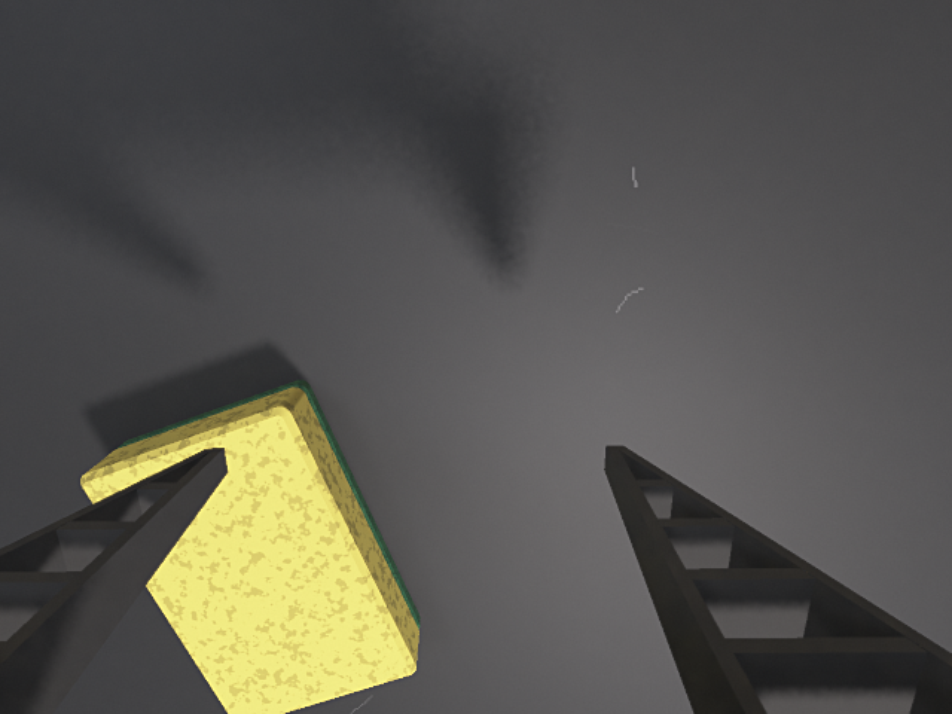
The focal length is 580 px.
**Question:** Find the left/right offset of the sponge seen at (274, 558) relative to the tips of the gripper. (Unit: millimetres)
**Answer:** 50mm to the left, more or less.

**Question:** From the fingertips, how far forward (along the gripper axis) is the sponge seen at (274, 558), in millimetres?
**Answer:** Roughly 32mm ahead of the tips.

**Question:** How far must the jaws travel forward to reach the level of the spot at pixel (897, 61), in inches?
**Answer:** Approx. 2.6in.

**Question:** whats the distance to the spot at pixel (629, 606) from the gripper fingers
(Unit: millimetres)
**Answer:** About 137mm straight-line.

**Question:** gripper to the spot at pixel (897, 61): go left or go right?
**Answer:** Looks like right.

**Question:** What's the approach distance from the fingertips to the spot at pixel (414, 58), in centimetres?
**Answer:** 6.2cm or so.

